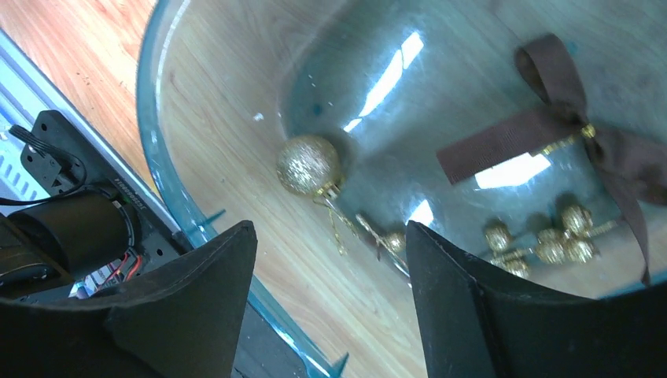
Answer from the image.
Relative to the gripper, the brown ribbon bow located at (550,126) is on the right.
Only counting the approach direction, the brown ribbon bow located at (550,126) is forward of the fingertip plane by 34 millimeters.
Measured along the approach axis, the fingertips are short of the gold glitter ball located at (308,164) by 50 millimeters.
